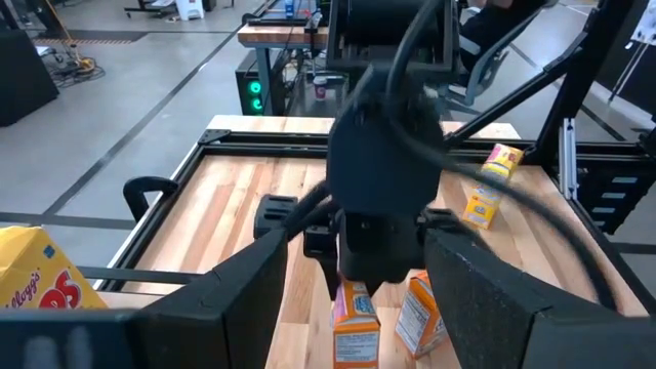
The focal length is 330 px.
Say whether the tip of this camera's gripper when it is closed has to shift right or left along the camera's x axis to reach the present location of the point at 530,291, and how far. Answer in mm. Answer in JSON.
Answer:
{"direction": "right", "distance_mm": 29}

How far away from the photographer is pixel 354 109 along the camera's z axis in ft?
0.523

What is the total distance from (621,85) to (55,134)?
486.7 centimetres

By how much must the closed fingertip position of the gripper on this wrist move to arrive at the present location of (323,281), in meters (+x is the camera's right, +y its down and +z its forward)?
(-0.020, 0.118, 0.375)

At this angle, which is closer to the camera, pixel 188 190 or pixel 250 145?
pixel 188 190

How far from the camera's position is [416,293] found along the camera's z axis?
340 mm

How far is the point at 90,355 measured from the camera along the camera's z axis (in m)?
0.037

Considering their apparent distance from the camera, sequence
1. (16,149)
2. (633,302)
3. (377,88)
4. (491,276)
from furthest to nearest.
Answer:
(16,149)
(633,302)
(377,88)
(491,276)

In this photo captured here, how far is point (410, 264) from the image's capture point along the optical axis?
22.4 centimetres

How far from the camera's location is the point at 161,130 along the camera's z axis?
2605mm

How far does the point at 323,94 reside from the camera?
270.1 centimetres

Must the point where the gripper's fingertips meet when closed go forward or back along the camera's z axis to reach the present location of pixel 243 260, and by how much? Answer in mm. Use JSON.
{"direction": "back", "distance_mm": 29}

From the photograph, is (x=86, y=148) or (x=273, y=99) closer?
(x=273, y=99)

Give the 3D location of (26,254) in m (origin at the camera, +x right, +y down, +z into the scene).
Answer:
(-0.174, 0.039, 0.188)

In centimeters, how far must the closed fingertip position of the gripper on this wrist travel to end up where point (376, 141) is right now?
6.9

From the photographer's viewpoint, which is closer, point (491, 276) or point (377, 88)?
point (491, 276)

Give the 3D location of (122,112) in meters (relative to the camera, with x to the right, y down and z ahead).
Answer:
(-1.814, -0.657, 2.875)

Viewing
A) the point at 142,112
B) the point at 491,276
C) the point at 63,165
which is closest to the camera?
the point at 491,276

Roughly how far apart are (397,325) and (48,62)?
472.3 centimetres

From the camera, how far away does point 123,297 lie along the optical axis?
0.296 m

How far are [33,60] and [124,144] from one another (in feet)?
4.642

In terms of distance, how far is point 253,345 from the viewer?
7.4 cm

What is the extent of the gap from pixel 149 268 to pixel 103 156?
2.297 metres

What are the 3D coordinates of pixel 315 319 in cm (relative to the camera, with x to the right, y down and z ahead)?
(-2.0, 17.4, 43.8)

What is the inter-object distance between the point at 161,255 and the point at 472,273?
544mm

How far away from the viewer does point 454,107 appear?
2401 mm

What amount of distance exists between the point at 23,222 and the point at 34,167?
2.046 feet
